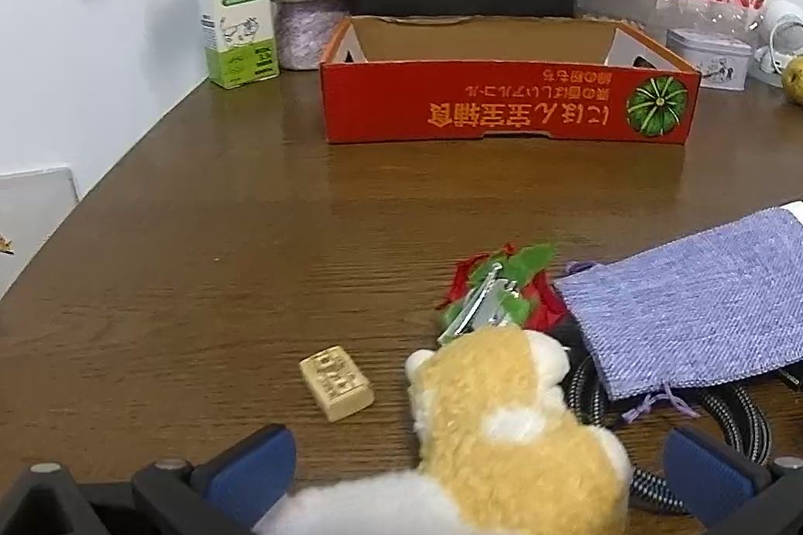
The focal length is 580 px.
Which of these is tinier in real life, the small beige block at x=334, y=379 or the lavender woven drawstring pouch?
The small beige block.

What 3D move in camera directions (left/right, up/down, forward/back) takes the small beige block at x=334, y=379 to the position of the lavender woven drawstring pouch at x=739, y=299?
Right: 18.3cm, up: 3.4cm, forward: 1.1cm.

